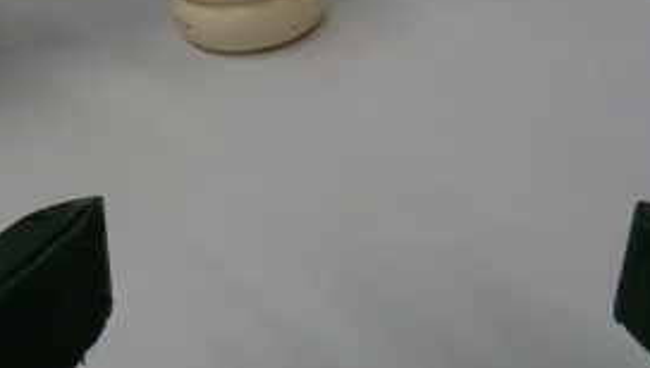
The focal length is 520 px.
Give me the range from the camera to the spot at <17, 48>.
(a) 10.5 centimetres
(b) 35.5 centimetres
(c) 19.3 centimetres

b

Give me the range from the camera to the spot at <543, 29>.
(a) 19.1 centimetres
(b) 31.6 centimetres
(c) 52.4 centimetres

b

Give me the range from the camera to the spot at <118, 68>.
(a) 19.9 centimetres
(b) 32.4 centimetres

b

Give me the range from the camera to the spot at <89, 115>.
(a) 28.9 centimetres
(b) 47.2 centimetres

a

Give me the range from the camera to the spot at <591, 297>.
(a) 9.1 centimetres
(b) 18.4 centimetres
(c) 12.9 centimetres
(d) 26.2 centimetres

b

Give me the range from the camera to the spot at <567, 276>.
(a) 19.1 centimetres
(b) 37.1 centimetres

a

